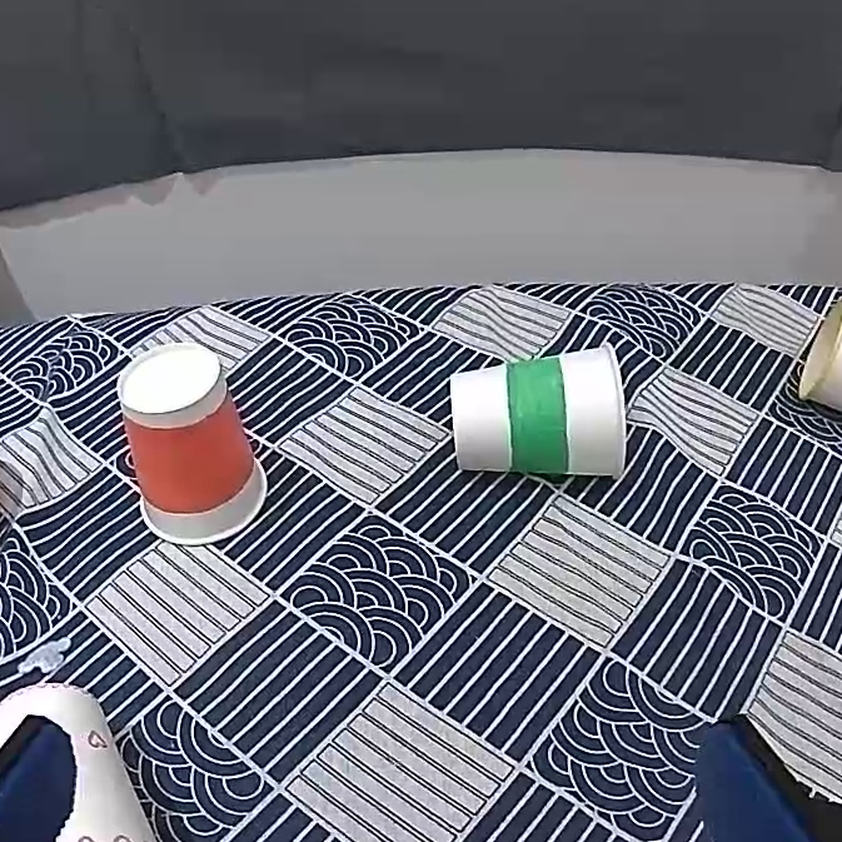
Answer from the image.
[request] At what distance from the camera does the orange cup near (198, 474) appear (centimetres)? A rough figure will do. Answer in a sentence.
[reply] The orange cup near (198, 474) sits 38 centimetres from the camera.
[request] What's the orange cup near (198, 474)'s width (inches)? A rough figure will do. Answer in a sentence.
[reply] To grasp the orange cup near (198, 474), the gripper must open about 2 inches.
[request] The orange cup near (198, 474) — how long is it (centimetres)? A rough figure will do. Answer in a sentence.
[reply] At full length, the orange cup near (198, 474) measures close to 11 centimetres.
